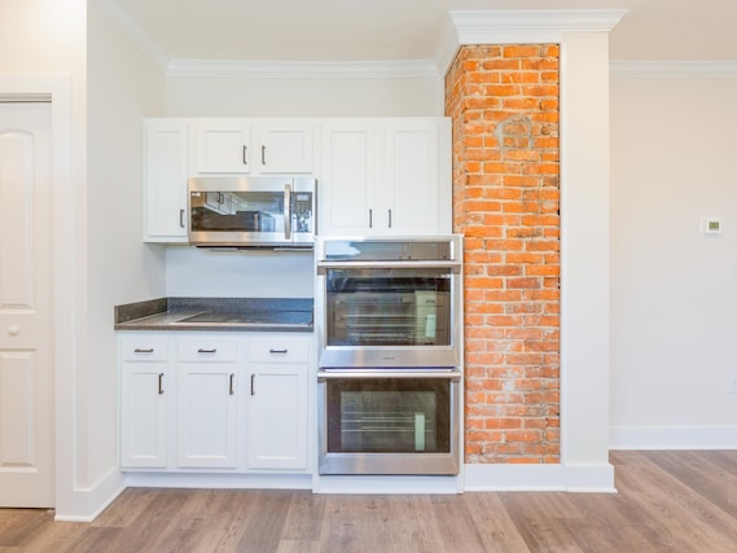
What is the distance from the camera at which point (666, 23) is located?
2736 millimetres

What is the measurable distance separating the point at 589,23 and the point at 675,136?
4.12 ft

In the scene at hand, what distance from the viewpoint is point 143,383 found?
2.53 metres

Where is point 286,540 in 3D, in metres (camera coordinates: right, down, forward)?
(-0.39, 1.26, 2.11)

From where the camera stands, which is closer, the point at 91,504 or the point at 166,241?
the point at 91,504

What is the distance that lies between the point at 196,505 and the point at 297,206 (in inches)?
71.0

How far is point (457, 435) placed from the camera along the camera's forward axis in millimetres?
2556

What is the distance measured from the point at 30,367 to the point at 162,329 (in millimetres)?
658

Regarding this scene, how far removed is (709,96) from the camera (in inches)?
131

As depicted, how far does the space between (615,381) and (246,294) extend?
9.05 ft

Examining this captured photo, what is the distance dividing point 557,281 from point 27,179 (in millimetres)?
2959

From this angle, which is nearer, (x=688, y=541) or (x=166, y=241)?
(x=688, y=541)

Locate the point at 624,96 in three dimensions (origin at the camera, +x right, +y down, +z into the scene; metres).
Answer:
(1.84, -1.30, 3.29)

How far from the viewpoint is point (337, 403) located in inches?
100

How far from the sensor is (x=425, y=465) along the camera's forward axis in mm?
2551

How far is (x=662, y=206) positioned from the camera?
3.30 metres

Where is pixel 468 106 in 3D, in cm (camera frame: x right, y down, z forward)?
(58, -99, 262)

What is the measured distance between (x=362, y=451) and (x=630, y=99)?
10.1 ft

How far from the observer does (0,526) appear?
2.16 metres

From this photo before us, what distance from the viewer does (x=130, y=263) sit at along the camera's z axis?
8.89 ft
